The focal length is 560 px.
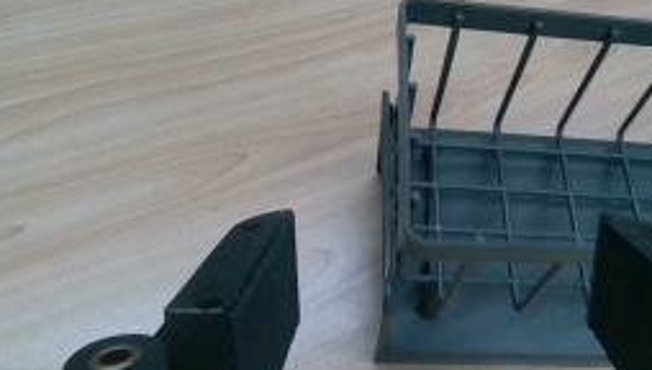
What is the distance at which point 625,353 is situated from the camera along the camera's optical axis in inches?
3.29

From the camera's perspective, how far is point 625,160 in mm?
249

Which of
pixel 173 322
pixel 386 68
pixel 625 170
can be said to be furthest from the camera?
pixel 386 68

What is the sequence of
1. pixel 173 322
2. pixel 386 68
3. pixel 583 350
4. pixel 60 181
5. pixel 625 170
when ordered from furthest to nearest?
pixel 386 68 > pixel 60 181 > pixel 625 170 > pixel 583 350 > pixel 173 322

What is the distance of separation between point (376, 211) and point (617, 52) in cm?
18.6

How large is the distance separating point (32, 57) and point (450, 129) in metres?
0.218

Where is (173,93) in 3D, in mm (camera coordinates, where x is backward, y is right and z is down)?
(-298, -76, -46)

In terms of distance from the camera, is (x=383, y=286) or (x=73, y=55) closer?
(x=383, y=286)

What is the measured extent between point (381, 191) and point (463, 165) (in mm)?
41

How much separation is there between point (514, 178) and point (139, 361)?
213mm

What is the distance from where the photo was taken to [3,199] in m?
0.264

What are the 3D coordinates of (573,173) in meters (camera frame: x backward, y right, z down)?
(-0.249, 0.116, -0.006)

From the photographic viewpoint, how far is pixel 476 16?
200 mm

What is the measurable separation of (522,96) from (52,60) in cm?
24.8

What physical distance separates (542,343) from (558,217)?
0.058 meters

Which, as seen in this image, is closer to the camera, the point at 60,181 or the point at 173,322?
the point at 173,322

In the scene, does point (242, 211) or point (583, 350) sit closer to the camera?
point (583, 350)

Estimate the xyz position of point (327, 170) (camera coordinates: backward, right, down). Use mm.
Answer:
(-273, 1, -7)

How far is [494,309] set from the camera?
21.9 cm

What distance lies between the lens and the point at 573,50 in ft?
1.051

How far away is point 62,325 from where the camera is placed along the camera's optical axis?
9.14 inches

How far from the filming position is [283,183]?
26.9 cm

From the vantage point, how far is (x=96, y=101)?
0.295 metres
